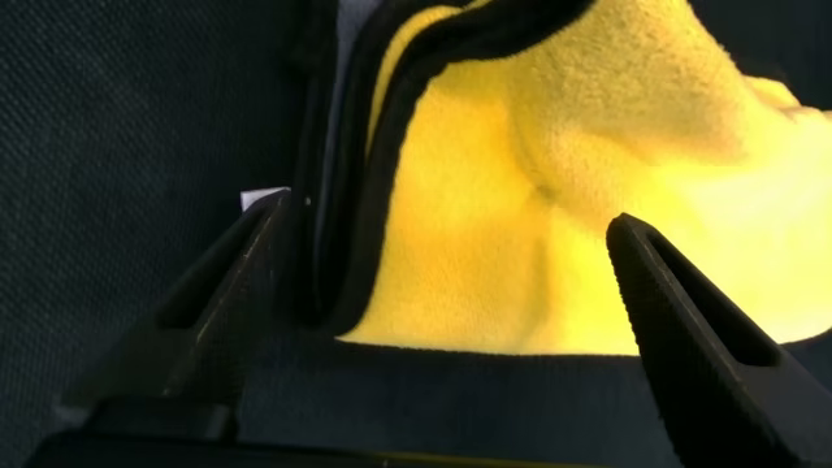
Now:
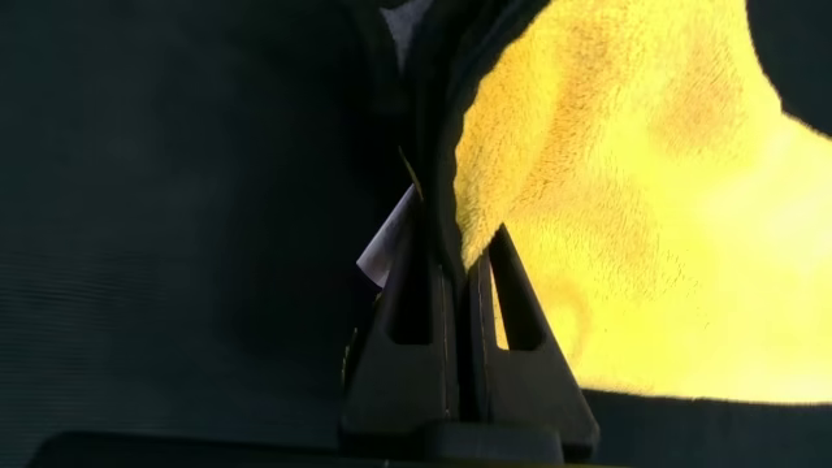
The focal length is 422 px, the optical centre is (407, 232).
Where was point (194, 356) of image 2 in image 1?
[37, 338]
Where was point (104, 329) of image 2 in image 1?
out of view
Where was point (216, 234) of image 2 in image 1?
[49, 204]
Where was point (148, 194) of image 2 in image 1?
out of view
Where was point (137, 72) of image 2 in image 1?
out of view
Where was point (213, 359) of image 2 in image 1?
[62, 339]
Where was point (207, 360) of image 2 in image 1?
[54, 341]
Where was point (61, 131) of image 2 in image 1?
out of view
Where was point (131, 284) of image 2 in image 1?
out of view
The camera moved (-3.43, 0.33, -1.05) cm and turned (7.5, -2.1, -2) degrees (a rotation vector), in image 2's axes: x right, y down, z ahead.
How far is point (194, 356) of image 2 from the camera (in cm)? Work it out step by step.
In image 1: (37, 338)
Lens distortion: small
Without the rotation = (37, 338) rotated by (-7.5, 2.1, 2) degrees = (45, 382)
Shift in x = 45 − 194 = -149 px
Pixels from centre = 45 − 407 = -362 px
Depth = (focal length × move right − pixels from centre × move ahead) ÷ shift = (422 × (-3.43) − (-362) × (-1.05)) ÷ (-149) = (-1447.46 − 380.1) ÷ (-149) = -1827.56 ÷ (-149) = 12.3 cm
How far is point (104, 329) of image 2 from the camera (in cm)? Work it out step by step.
In image 1: out of view, so can't triangulate
Depth by eye ≈ 11.2 cm
